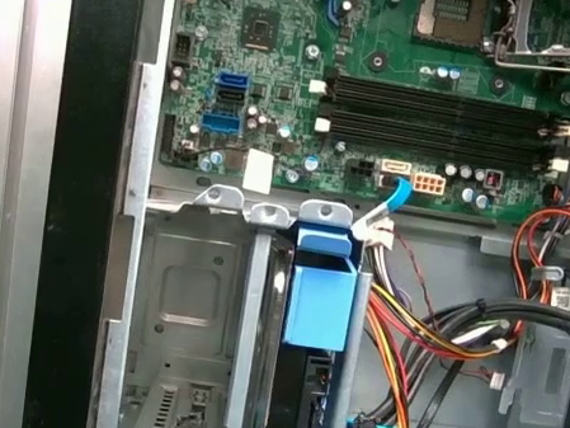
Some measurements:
Q: Please tell me the depth of the spot at (67, 309) as seen from the camera. In metres, please. Reply in plain English.
A: That's 0.140 m.
Q: Please tell me the depth of the spot at (203, 363) as seen from the camera. In metres, please. Reply in plain English.
A: That's 0.316 m.
Q: Please tell me the depth of the spot at (568, 236) as seen from the camera. In metres, please. Reply in plain English.
A: That's 0.311 m.
Q: Please tell me the depth of the spot at (255, 212) as seen from the camera. In metres, please. Reply in plain English.
A: That's 0.161 m.
Q: Please tell me the depth of the spot at (117, 111) as seen from the camera. In metres, please. Reply in plain English.
A: That's 0.140 m.
Q: Please tell me the depth of the spot at (387, 98) as seen from the camera. In metres, please. Reply in plain English.
A: That's 0.306 m.
Q: how far away is the spot at (203, 363) from the spot at (387, 98)
In metres, please. Reply in plain English.
A: Approximately 0.199 m.
Q: How far into the scene is the spot at (296, 280), counting from the camera (metres)? Reply in plain English.
A: Maybe 0.163 m.
